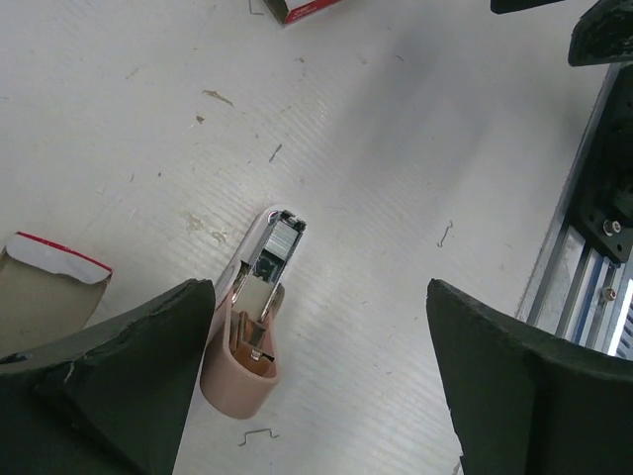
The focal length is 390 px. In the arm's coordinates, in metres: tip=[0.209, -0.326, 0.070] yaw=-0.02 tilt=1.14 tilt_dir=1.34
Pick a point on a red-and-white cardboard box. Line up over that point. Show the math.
Red-and-white cardboard box: pixel (53, 286)
Going straight down, the gripper lands at: (279, 296)
Error right in the image ~ -0.094 m
Error up in the image ~ 0.000 m
Image right, in the arm's axes = (cos(yaw), sin(yaw)) = (cos(-0.02), sin(-0.02)) = (1.000, -0.020)
Image up, in the arm's axes = (-sin(yaw), cos(yaw)) = (0.020, 1.000)
Move = error right * image right + error up * image up = -0.094 * (1.000, -0.020) + 0.000 * (0.020, 1.000) = (-0.094, 0.002) m
Target = tip + move = (0.209, -0.326) + (-0.094, 0.002) = (0.115, -0.324) m
Distance to move = sqrt((-0.094)**2 + 0.002**2) = 0.094 m
Already lined up (within 0.02 m)? 0.094 >= 0.02, so no
